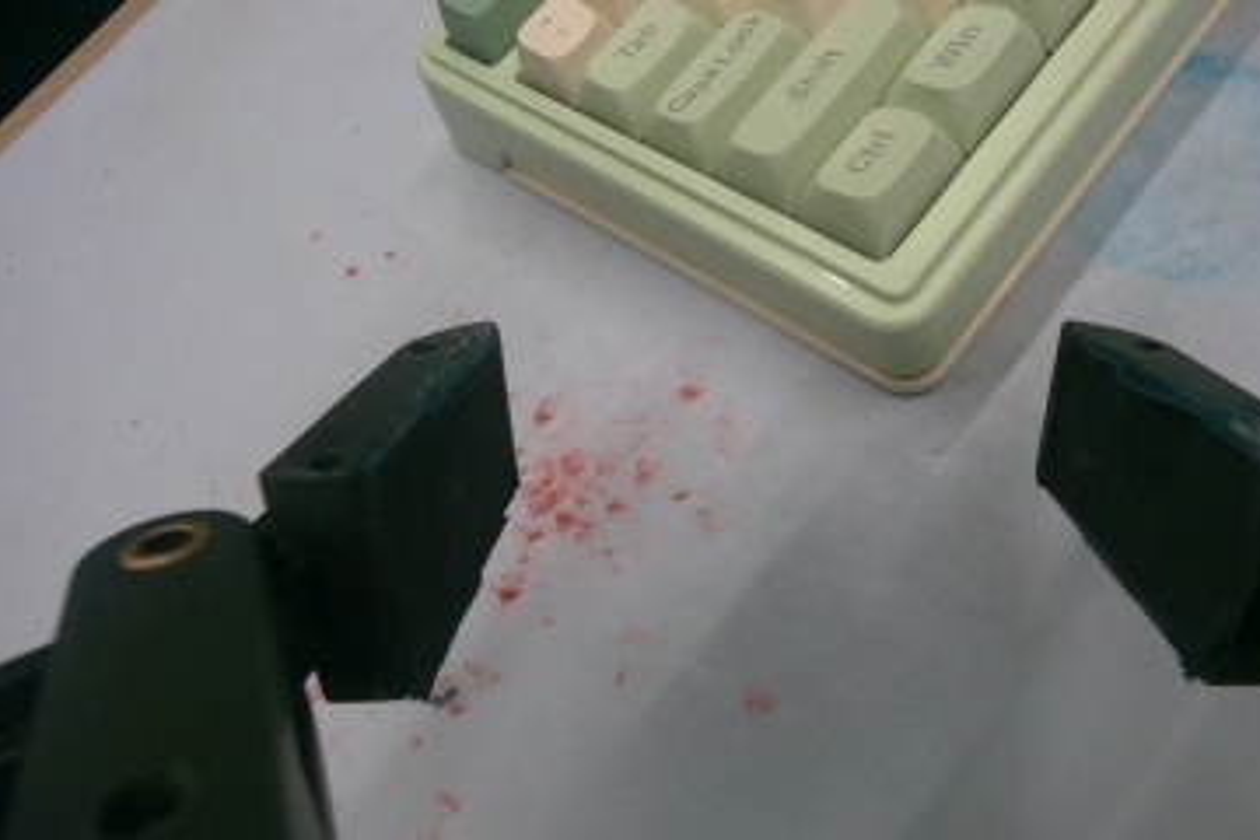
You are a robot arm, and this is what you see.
Question: How wide is the Ctrl key, for grasping purposes, in inches? Answer 'skip' if you can't see it.
Answer: Approx. 0.9 in

